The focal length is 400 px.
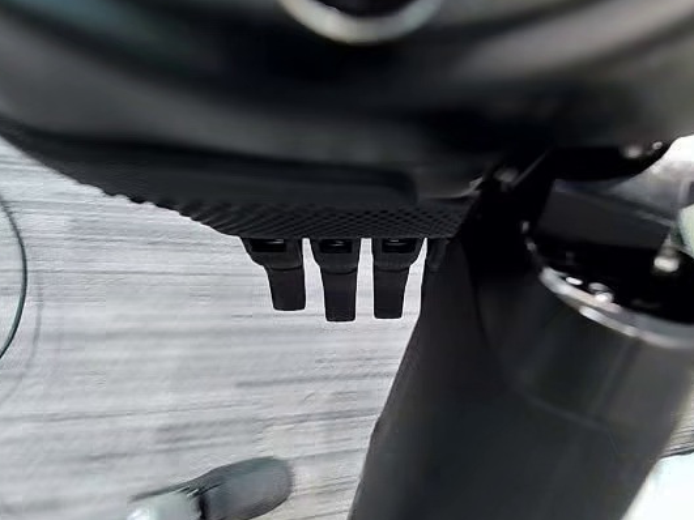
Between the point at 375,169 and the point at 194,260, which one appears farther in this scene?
the point at 194,260

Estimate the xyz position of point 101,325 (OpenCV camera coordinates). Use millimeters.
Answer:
(-339, 93, 574)

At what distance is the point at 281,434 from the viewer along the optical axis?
57.9 cm

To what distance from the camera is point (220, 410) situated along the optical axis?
0.573 metres

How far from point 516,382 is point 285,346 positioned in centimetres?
57.7

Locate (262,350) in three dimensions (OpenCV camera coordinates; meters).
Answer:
(-0.127, 0.138, 0.604)

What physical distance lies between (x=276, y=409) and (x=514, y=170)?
0.592m

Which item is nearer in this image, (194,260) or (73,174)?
(73,174)

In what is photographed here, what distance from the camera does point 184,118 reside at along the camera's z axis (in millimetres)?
54

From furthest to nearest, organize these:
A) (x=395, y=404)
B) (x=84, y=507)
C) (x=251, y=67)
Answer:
(x=84, y=507), (x=395, y=404), (x=251, y=67)

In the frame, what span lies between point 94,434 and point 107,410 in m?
0.032

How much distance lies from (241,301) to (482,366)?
58.6 cm

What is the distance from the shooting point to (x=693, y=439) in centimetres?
57.3

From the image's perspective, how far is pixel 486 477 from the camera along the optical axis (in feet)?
0.212

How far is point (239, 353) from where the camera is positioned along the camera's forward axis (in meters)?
0.598

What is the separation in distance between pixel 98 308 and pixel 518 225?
64.2 centimetres

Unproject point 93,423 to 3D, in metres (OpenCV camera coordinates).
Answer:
(-0.335, 0.218, 0.542)

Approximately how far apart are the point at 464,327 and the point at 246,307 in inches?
22.84

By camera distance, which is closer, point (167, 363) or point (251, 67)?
point (251, 67)

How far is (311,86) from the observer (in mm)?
50

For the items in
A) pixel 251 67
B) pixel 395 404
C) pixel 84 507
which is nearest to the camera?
pixel 251 67

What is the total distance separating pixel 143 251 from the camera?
0.612 metres

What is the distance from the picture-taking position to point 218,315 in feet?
1.988
